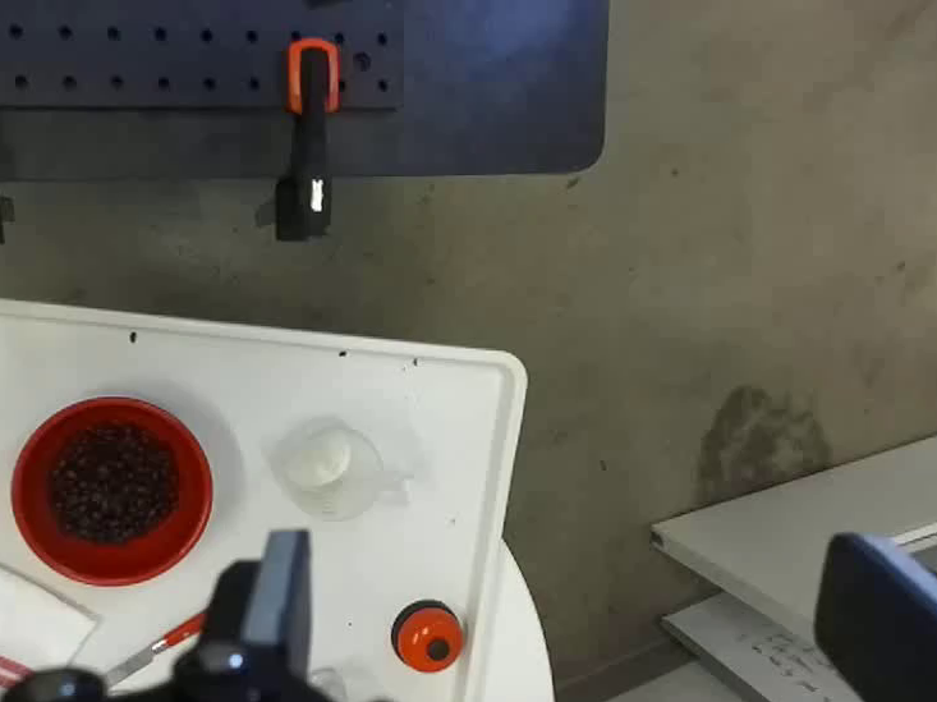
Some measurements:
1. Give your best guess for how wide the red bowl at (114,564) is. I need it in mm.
~167 millimeters
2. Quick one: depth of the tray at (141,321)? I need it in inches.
~32.0 inches
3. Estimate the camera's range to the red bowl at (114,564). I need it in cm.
~83.2 centimeters
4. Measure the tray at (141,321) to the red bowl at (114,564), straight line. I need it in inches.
~8.5 inches
